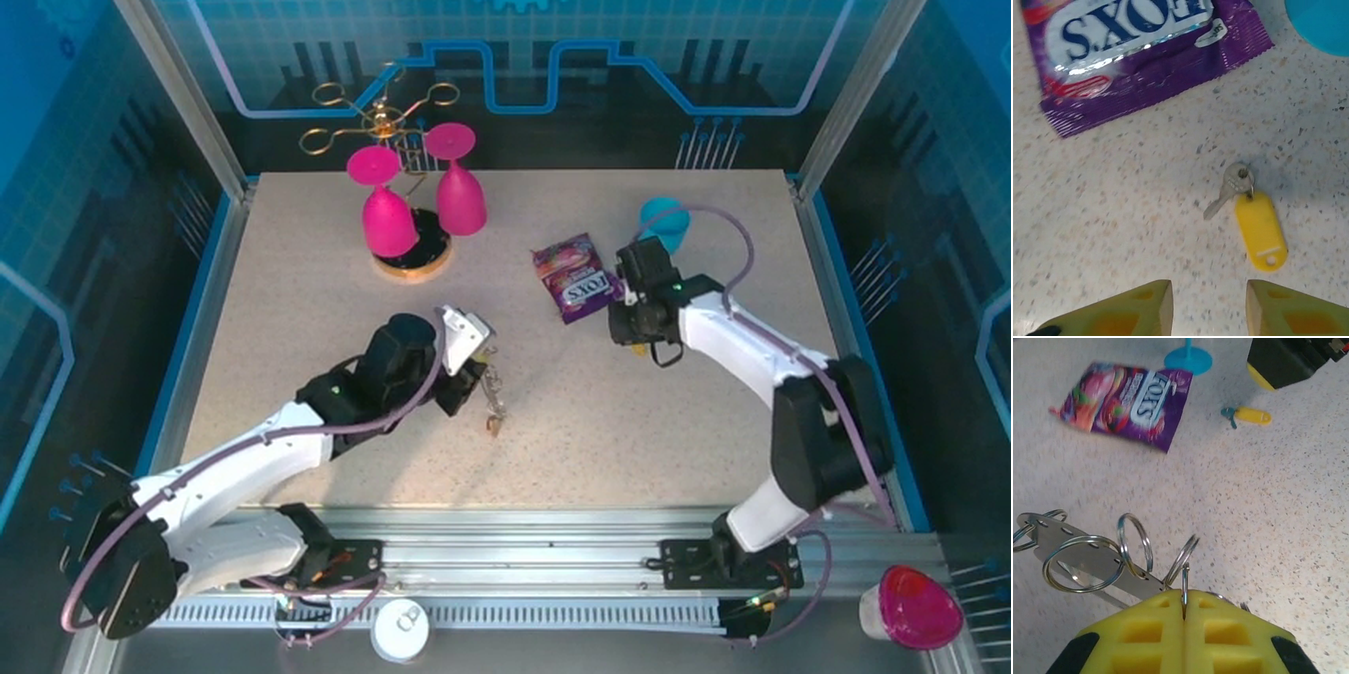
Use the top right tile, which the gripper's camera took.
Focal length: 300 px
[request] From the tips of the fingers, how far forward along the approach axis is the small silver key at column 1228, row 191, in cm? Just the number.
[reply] 9
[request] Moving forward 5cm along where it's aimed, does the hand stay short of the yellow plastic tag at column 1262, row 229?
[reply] Yes
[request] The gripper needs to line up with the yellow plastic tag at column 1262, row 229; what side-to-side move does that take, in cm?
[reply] right by 3
